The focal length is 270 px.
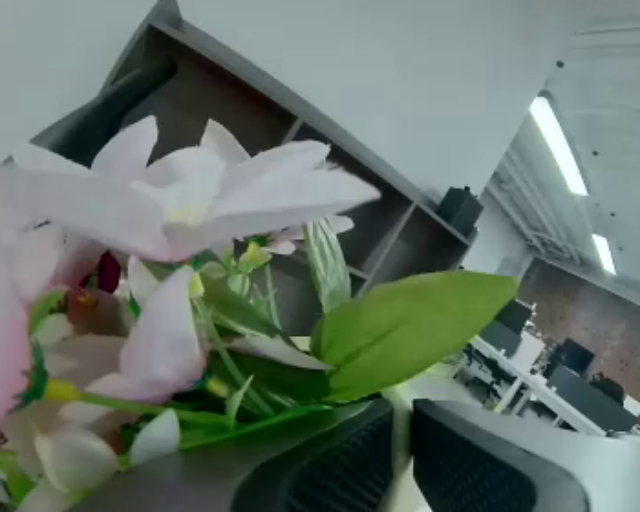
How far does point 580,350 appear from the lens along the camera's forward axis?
297.1 centimetres

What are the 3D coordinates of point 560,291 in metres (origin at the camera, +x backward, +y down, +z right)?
(-3.680, 0.642, 4.212)

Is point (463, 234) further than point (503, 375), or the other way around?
point (503, 375)

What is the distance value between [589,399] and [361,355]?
257.9 centimetres

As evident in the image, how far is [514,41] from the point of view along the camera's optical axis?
2.187 feet

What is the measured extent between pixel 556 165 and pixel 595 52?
1.583 m

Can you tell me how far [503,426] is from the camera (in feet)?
0.218

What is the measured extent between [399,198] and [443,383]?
307.5 cm

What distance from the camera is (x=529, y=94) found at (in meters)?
0.756

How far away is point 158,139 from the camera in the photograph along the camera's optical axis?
534 mm

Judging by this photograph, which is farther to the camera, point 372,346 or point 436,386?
point 436,386

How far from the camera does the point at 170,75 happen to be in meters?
0.416

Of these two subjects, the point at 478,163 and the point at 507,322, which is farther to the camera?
the point at 507,322

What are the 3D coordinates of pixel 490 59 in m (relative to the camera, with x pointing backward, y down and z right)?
(-0.679, -0.665, 0.516)

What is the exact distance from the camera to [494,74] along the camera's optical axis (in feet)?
2.298

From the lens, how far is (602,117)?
1301 mm

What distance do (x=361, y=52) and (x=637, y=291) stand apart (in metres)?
5.150

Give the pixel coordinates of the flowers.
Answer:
(127, 289)
